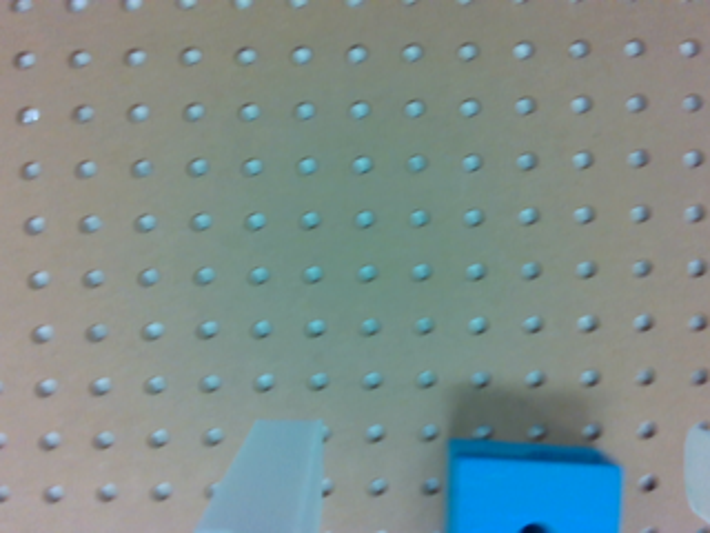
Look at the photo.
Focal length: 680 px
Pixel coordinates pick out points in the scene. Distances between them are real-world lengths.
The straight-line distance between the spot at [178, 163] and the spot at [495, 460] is 7.4 inches.
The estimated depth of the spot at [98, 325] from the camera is 12.2 inches.
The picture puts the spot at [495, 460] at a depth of 11.2 inches.
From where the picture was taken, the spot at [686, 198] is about 12.2 inches away.
